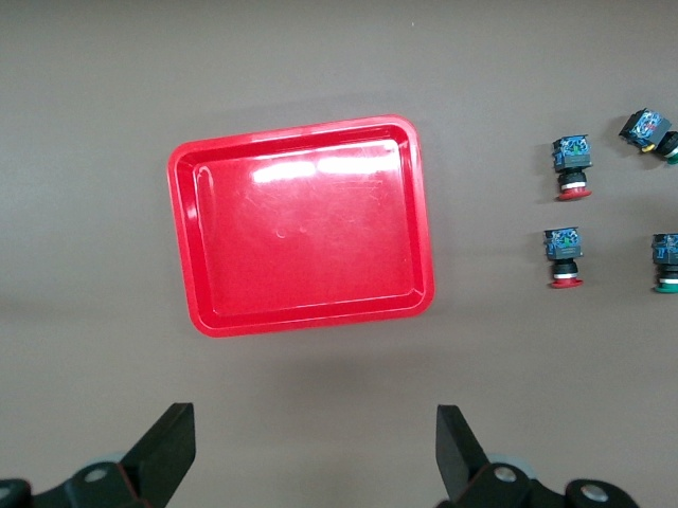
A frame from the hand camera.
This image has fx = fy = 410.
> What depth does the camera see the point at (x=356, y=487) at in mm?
600 mm
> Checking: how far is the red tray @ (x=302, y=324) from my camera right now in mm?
551 mm
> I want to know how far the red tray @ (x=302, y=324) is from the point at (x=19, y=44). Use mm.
544 mm
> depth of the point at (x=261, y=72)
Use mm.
551 mm
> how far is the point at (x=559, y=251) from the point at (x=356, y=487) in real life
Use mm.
439 mm
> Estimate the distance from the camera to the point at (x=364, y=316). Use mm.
546 mm
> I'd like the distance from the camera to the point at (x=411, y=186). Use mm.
538 mm
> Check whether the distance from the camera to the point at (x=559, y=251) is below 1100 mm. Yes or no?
yes
